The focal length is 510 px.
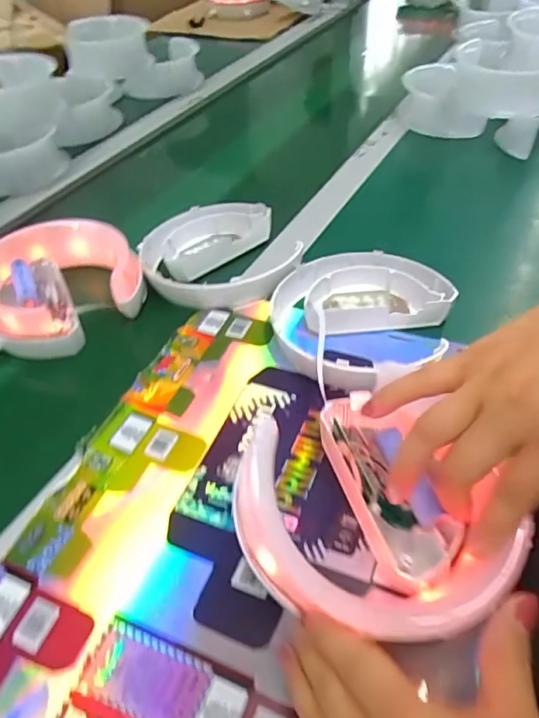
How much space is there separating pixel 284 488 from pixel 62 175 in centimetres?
58.6

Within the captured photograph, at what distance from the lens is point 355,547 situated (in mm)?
317

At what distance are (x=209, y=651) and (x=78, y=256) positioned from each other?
0.417 meters

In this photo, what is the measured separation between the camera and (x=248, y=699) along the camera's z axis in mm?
260

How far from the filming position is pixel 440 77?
0.769 m

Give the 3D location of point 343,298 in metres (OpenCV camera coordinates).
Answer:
(0.069, -0.056, 0.467)

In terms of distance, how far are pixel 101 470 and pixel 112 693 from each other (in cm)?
14.2

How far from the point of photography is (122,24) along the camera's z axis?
86.4 centimetres

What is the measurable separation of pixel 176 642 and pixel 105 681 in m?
0.040

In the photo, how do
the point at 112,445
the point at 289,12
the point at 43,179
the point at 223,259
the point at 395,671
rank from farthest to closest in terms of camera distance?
the point at 289,12, the point at 43,179, the point at 223,259, the point at 112,445, the point at 395,671

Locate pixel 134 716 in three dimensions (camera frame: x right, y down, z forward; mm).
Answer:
(-69, 183, 257)

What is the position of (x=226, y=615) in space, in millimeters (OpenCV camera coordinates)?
(-25, 149, 292)

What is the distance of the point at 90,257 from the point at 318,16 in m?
0.975

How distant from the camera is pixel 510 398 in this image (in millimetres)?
241

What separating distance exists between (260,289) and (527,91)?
1.530 ft

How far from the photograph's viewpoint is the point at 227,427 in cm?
38.7

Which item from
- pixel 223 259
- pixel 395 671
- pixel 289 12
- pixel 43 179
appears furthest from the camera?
pixel 289 12

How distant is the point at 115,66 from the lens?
0.842m

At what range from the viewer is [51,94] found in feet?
2.376

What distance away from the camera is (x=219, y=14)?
1208 millimetres

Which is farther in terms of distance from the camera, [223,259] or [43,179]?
[43,179]

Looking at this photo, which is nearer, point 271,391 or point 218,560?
point 218,560

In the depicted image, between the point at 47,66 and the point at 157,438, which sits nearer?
the point at 157,438
